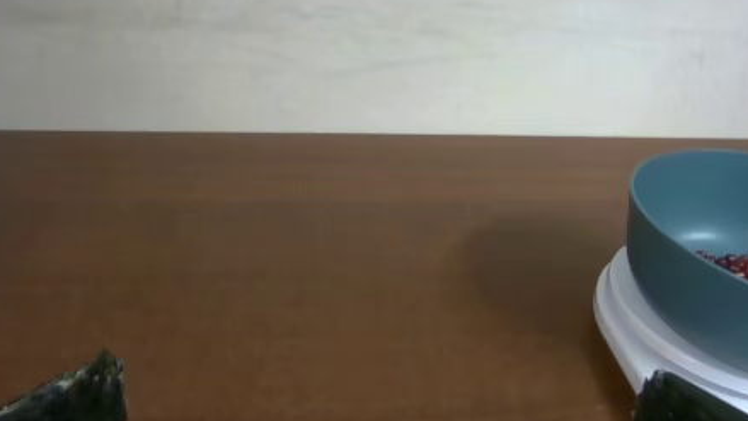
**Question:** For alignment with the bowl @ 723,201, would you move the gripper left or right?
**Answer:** Confirmed: right.

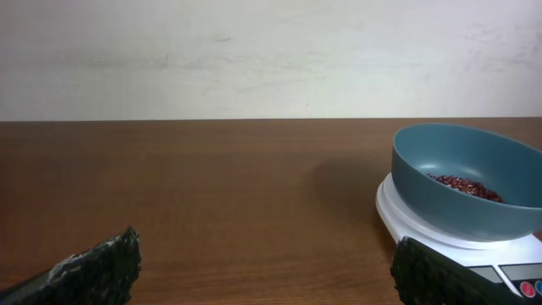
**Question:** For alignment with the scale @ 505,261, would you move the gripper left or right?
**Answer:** Confirmed: right.

